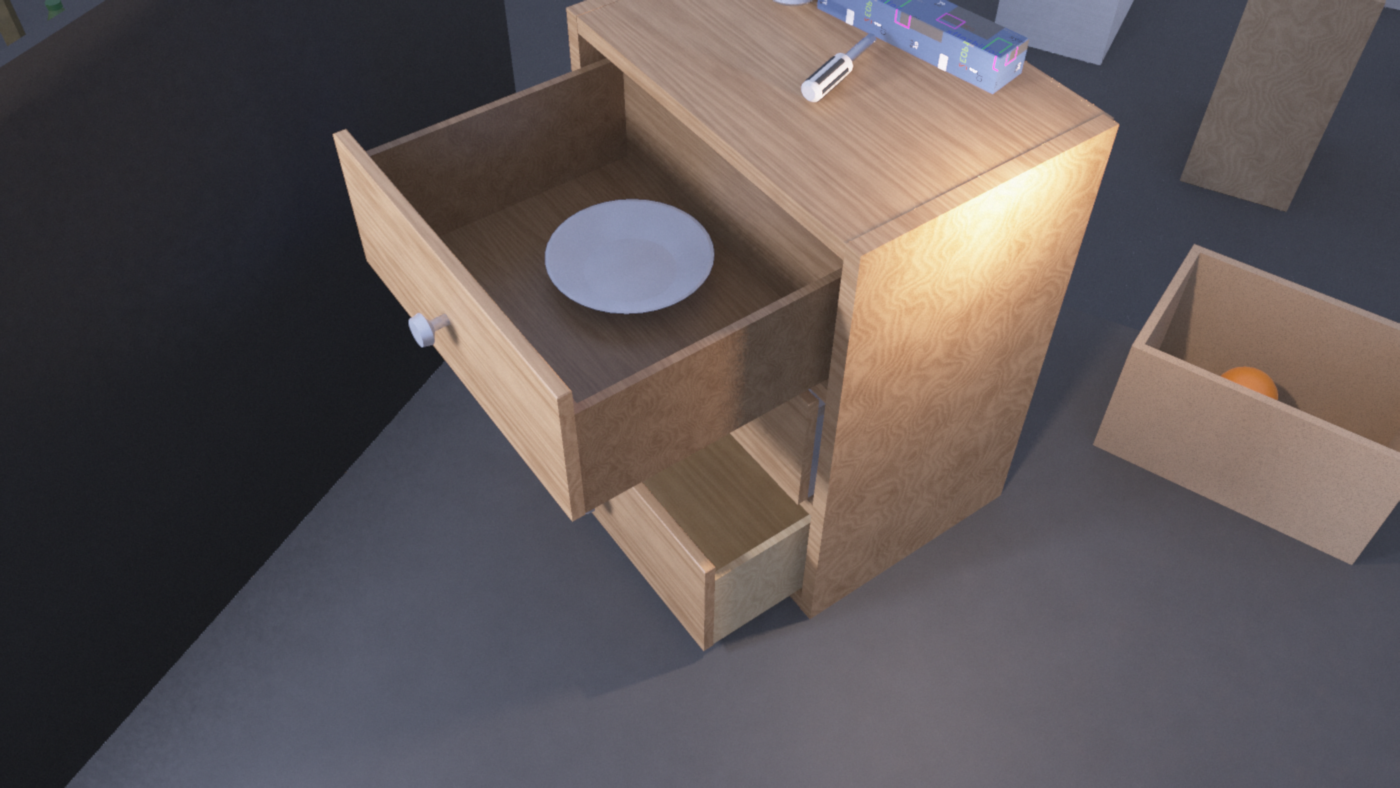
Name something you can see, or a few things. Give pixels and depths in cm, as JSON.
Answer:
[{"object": "screwdriver", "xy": [834, 71], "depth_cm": 102.5}]

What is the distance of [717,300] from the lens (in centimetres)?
109.9

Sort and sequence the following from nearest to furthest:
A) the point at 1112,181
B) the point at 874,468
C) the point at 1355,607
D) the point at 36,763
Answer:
1. the point at 874,468
2. the point at 1355,607
3. the point at 36,763
4. the point at 1112,181

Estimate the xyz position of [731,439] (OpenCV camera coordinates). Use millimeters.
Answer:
(37, 53, 1419)

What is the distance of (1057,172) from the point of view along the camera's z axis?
99.6 centimetres

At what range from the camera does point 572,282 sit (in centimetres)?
109.6

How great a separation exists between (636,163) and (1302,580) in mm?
845

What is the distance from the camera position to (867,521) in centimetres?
121.2

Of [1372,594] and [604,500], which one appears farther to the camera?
[1372,594]

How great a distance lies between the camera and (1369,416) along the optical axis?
142.4cm

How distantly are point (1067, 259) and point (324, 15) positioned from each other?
34.28 inches

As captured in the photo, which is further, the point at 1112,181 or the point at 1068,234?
the point at 1112,181

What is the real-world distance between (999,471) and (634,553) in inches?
16.27

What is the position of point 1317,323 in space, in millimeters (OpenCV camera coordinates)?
(705, -80, 1386)

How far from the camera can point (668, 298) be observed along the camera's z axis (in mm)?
1080

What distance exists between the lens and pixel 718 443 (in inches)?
55.71

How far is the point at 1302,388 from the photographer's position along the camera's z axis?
145.3cm

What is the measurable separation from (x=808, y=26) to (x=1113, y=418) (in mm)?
600
